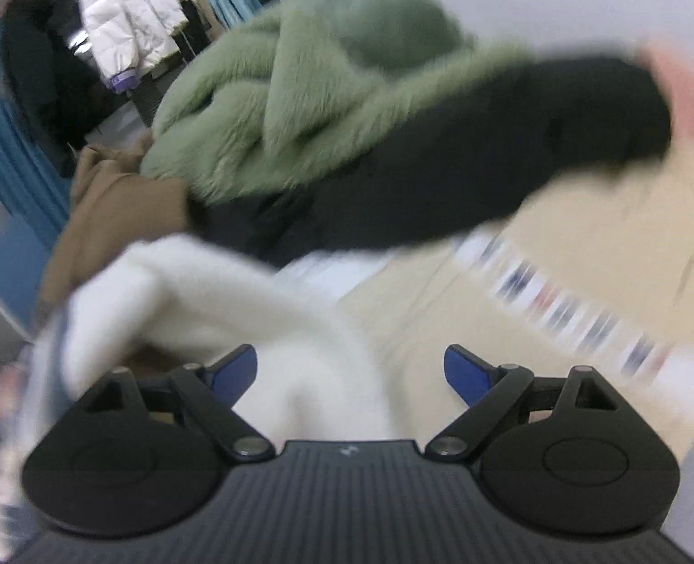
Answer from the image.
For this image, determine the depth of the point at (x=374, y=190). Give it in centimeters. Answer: Around 25.8 centimeters.
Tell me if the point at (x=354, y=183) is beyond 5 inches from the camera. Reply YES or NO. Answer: YES.
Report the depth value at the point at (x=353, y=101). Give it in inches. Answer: The depth is 10.6 inches.
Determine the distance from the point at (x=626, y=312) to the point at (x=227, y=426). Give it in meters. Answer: About 0.184 meters apart.
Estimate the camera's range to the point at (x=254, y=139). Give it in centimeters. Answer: 30.9 centimeters.
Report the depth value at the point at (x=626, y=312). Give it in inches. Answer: It's roughly 5.1 inches from the lens.
